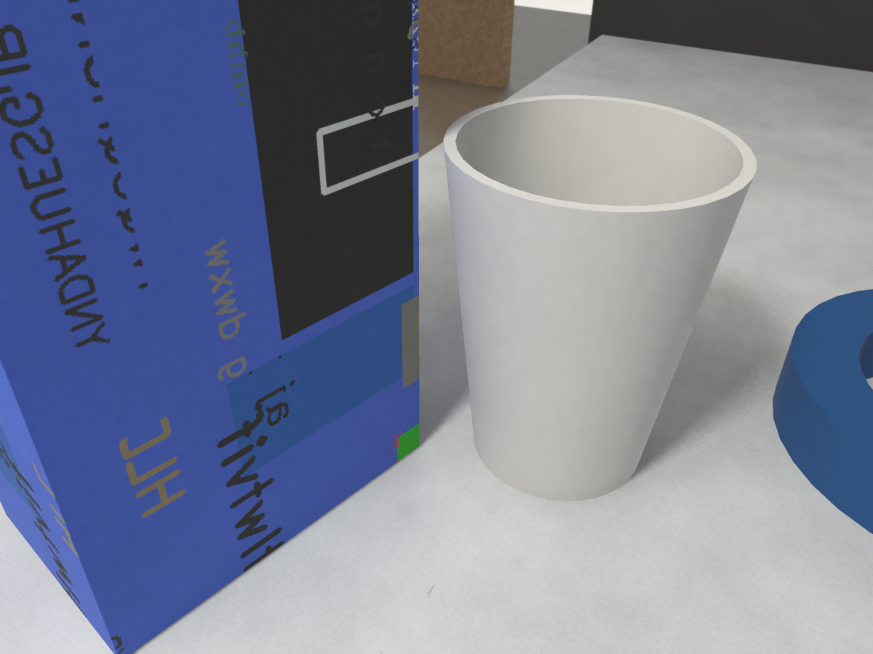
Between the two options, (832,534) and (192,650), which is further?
(832,534)

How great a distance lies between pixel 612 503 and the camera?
222mm

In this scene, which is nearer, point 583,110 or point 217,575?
point 217,575

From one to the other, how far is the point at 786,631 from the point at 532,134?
0.15 meters

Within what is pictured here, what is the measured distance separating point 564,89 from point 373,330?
0.39m

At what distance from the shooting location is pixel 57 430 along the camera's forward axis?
142 millimetres

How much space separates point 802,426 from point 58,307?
0.672 feet

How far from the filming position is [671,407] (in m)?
0.26

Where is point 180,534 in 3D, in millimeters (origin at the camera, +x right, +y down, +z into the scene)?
(-59, 48, 177)

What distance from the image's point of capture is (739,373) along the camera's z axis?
273 millimetres

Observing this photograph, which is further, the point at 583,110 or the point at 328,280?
the point at 583,110

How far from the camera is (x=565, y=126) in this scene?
0.722 ft

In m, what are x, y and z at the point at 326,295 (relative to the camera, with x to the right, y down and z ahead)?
(-0.026, -0.007, 0.181)

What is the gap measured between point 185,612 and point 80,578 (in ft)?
0.10

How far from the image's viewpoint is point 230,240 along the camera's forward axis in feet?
0.51

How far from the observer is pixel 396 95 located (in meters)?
0.17

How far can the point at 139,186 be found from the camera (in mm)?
135

